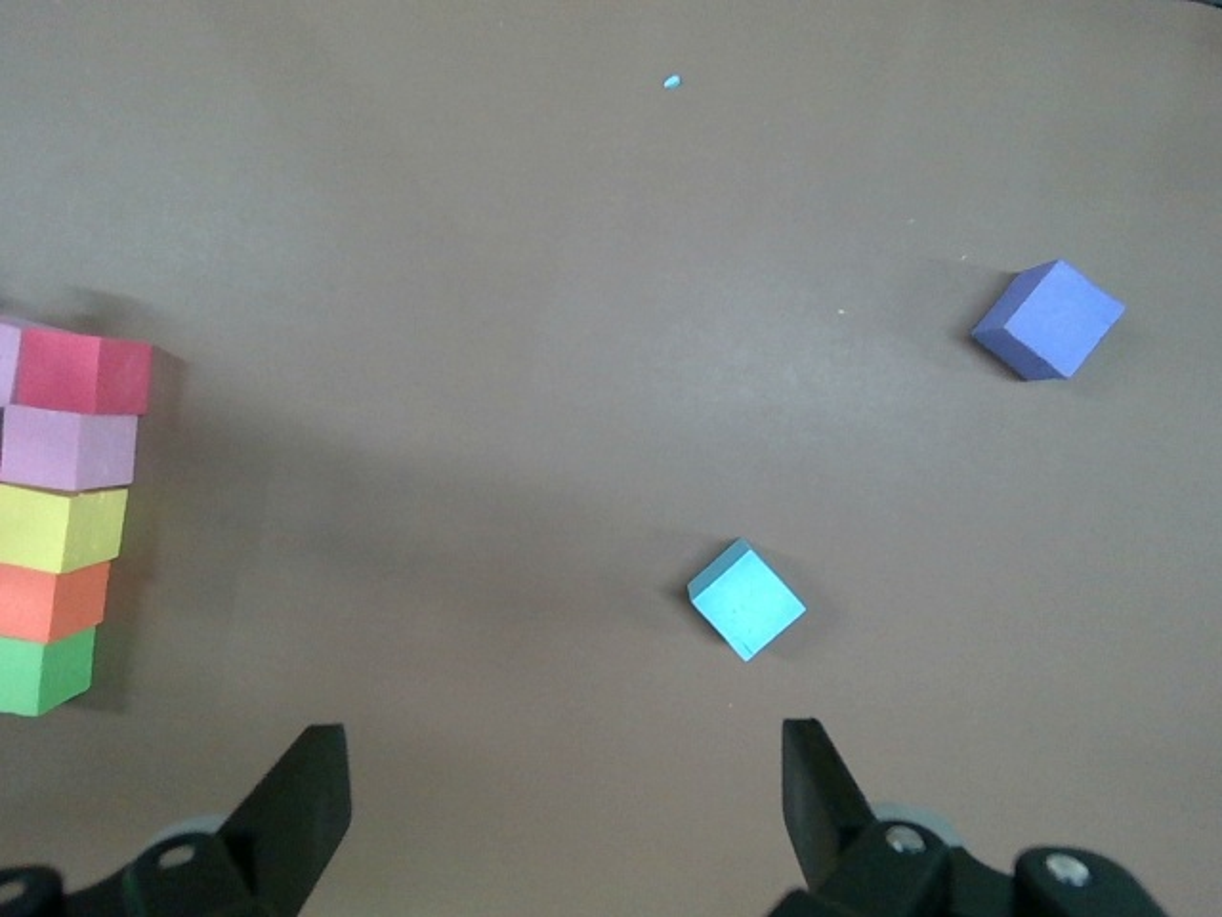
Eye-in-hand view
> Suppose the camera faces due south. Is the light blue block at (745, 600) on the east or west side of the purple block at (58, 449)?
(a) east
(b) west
b
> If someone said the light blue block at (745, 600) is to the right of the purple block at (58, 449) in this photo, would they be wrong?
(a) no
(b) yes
a
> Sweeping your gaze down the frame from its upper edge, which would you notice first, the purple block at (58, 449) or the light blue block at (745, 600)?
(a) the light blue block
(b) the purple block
b
